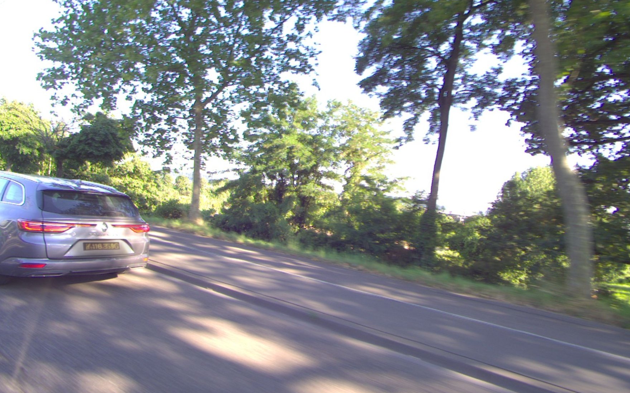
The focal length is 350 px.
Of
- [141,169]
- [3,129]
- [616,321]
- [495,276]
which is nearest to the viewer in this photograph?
[616,321]

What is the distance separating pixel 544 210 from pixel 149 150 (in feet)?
54.6

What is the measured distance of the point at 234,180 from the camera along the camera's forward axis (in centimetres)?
2848

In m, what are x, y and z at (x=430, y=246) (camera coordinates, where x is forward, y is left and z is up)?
(14.08, -4.60, -1.91)

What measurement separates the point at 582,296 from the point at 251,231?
25.0 metres

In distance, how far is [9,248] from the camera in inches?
157

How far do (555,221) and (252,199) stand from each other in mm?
21143

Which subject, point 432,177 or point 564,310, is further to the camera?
point 432,177

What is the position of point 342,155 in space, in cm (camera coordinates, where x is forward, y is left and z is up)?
(2754, -211, 303)

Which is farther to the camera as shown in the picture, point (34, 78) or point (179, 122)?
point (179, 122)

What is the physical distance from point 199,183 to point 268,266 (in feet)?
19.1

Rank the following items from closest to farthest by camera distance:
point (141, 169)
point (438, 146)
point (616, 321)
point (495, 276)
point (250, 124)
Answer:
1. point (616, 321)
2. point (250, 124)
3. point (495, 276)
4. point (438, 146)
5. point (141, 169)

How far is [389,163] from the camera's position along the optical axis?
30.6 m

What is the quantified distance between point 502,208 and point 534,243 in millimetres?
6094

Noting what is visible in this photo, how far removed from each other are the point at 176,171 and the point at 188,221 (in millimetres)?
3893

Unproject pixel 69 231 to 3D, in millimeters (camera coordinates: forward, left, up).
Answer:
(3946, 2770, -383)

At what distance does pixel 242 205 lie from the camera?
94.6ft

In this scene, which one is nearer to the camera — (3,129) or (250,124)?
(250,124)

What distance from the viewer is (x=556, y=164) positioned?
6503mm

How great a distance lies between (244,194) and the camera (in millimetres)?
29082

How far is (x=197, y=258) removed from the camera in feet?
24.1

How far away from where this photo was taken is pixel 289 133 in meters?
28.7

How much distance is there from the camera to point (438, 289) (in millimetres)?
6798
